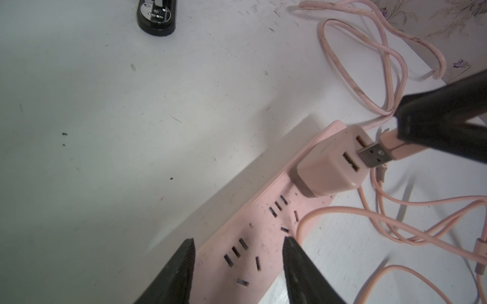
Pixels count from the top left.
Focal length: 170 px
After a quarter turn to the left, which edge would the pink charger at pixel (326, 168) be closer to, the bottom or top?
(1) bottom
(2) top

2

Which side of centre would the pink plug at pixel (374, 157) appear on in a copy of this photo wrongly mirrored left-to-right once, left or right?
(1) left
(2) right

1

